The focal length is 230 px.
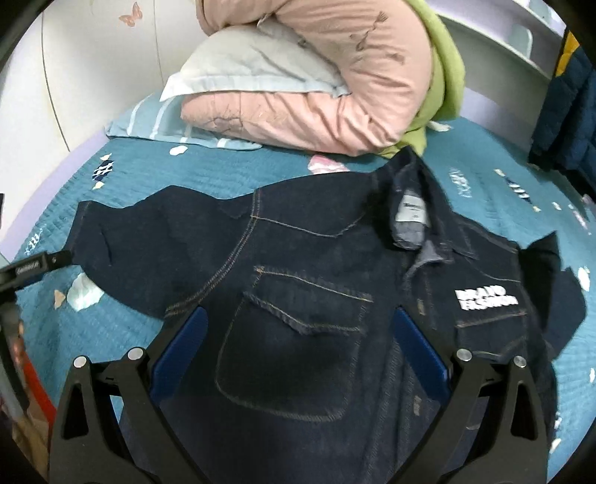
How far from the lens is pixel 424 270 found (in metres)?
0.232

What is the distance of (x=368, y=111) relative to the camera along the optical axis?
0.955ft

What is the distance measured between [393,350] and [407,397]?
0.164ft

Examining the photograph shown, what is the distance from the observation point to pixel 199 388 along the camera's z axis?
15.6 cm

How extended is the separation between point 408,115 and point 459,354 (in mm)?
345

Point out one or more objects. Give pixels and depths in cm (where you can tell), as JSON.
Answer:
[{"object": "grey pillow", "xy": [253, 67], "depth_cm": 30.9}, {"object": "dark blue denim jacket", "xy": [317, 298], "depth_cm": 21.2}, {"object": "teal bedspread", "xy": [122, 324], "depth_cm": 19.3}, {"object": "dark puffer coat", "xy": [569, 101]}]

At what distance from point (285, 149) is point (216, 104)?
15.5cm

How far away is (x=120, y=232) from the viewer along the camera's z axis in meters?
0.251

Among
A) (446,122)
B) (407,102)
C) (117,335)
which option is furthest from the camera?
(446,122)

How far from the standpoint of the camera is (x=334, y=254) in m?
0.246

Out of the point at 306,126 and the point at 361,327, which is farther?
the point at 306,126

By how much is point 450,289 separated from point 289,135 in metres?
0.330

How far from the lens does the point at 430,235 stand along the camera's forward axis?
0.260 meters

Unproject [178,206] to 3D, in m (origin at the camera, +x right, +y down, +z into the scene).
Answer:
(-0.150, -0.047, 0.262)

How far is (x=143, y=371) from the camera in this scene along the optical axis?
0.060 metres

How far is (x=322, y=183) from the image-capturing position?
297 mm

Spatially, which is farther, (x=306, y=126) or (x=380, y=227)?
(x=306, y=126)

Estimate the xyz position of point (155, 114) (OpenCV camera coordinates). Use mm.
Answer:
(-348, -318, 421)
